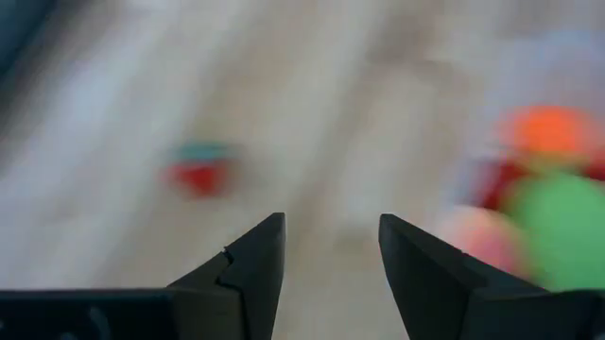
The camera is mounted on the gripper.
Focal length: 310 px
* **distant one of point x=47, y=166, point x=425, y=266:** Point x=47, y=166.
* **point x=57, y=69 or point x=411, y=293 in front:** Point x=411, y=293.
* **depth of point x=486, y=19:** 250 mm.
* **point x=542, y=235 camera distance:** 177 mm.
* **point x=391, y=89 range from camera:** 236 mm.
